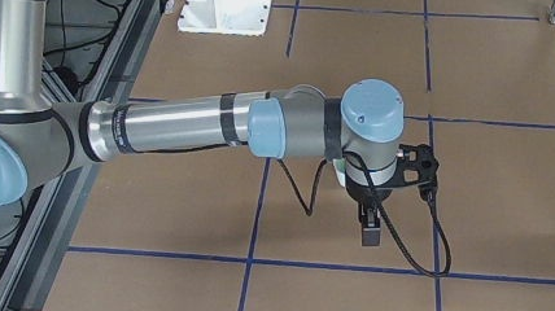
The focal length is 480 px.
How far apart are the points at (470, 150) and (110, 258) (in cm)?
85.7
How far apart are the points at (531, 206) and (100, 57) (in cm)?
208.1
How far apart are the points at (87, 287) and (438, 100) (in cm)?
92.5
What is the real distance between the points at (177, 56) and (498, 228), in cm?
96.6
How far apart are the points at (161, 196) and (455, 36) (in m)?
0.91
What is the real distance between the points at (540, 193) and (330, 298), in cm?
54.1
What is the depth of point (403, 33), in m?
1.42
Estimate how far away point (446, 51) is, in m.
1.38
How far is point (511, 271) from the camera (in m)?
1.01
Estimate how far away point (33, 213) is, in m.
1.86
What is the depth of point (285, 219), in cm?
107.3
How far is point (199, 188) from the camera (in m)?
1.12
